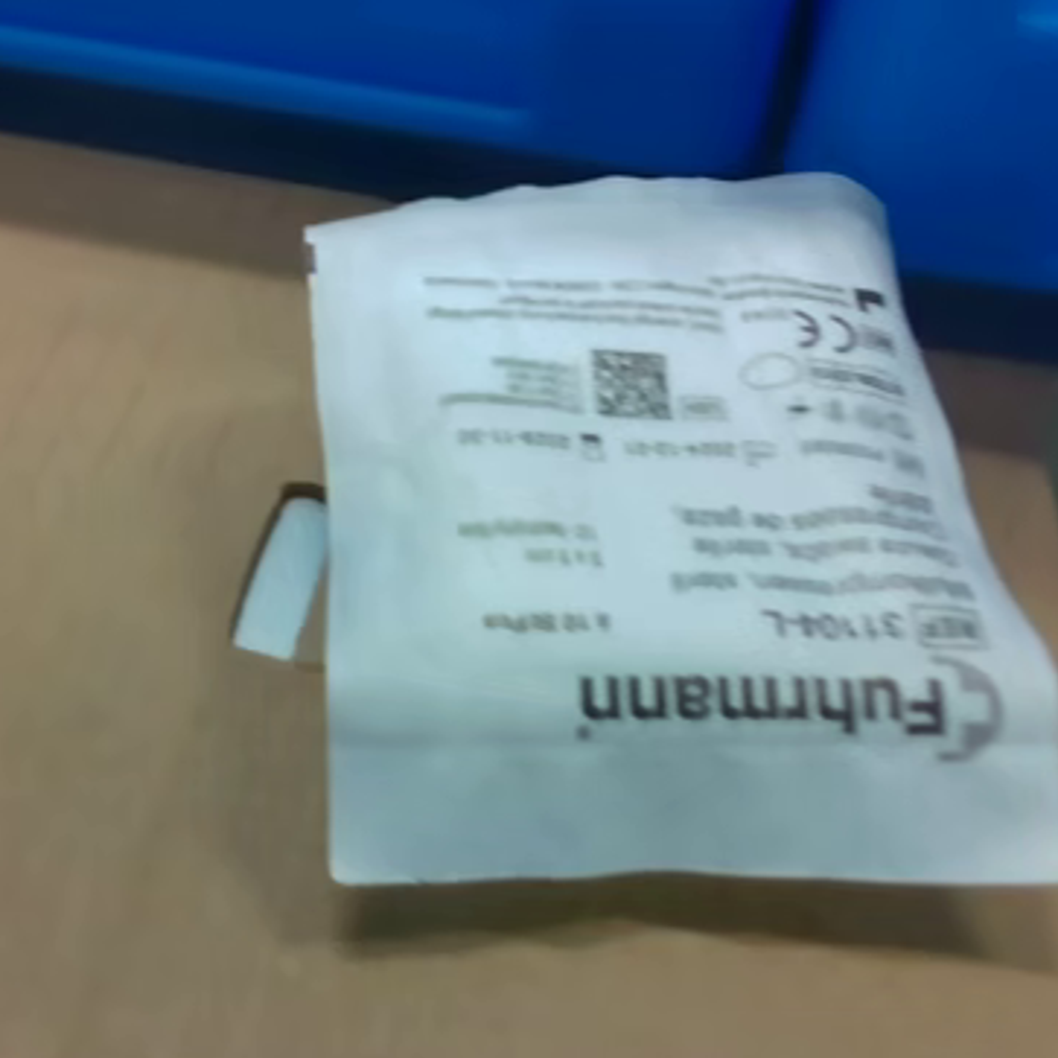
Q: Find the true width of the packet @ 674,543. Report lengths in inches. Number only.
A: 2.7
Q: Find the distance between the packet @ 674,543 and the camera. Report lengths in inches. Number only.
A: 7.0
